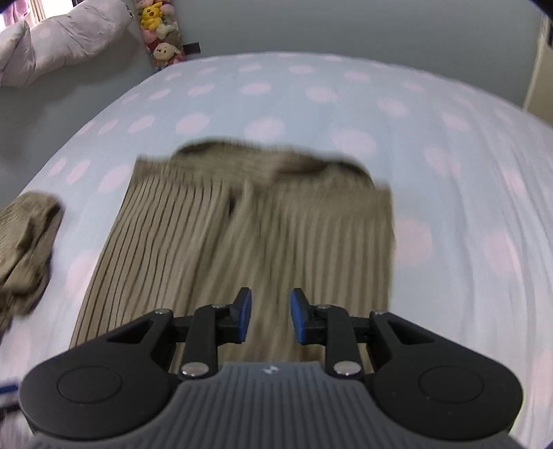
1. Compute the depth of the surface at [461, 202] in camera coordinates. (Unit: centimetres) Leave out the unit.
26.6
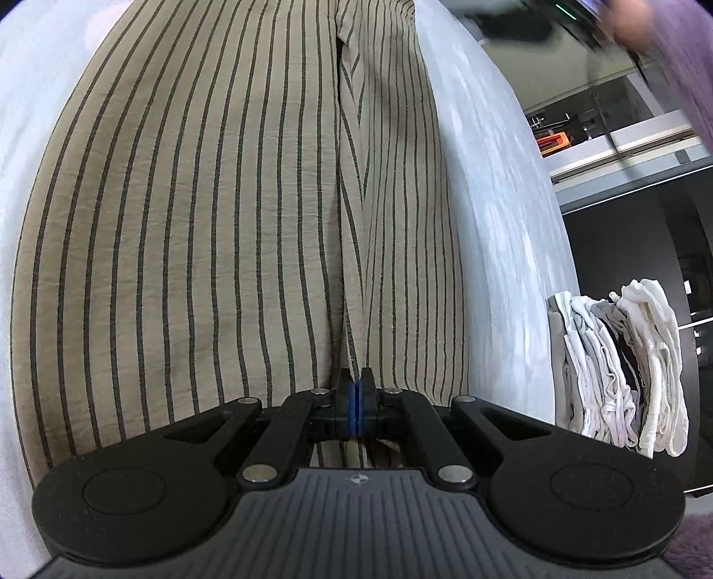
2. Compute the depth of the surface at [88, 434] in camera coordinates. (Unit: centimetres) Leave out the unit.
7.6
